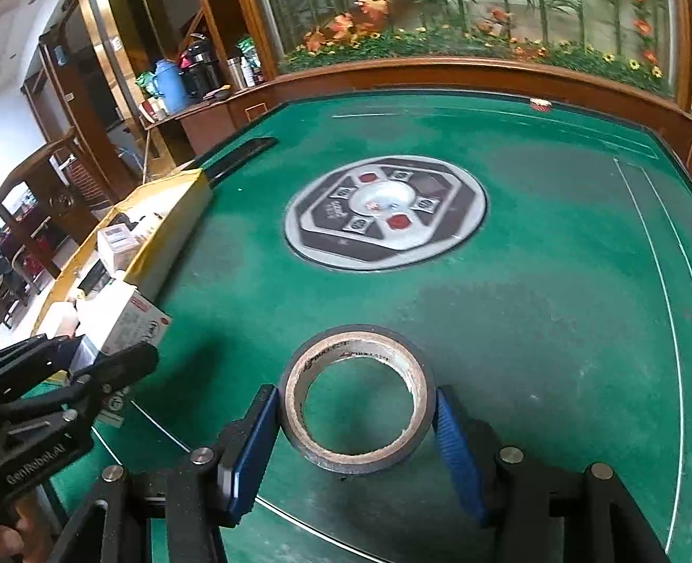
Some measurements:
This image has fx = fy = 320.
1. How far into the scene is the black tape roll @ (356,405), counting from the camera?
A) 0.167 metres
B) 0.307 metres
A)
2. How far away does pixel (442,349) sit from the point where this was shot?
A) 0.179 metres
B) 0.093 metres
A)
3. What depth would a depth sensor at the camera report for pixel (342,268)?
A) 0.515 metres
B) 0.118 metres
C) 0.247 metres
D) 0.057 metres
C)
4. Tell me how far into the scene pixel (485,324) sits, measured from the camera.
A) 0.184 metres
B) 0.094 metres
A)
5. At what distance from the camera does pixel (264,400) appear?
A) 0.102 metres
B) 0.189 metres
A)
6. Can you tell me which is farther away, pixel (495,76) or pixel (125,120)?
A) pixel (495,76)
B) pixel (125,120)
B)
7. how far between pixel (485,324) and the black tape roll @ (356,405)
A) 0.188 metres
B) 0.092 metres
B)
8. Pixel (510,404) is how far from the camera?
A) 0.506 metres
B) 0.221 metres
C) 0.146 metres
D) 0.335 metres
C)
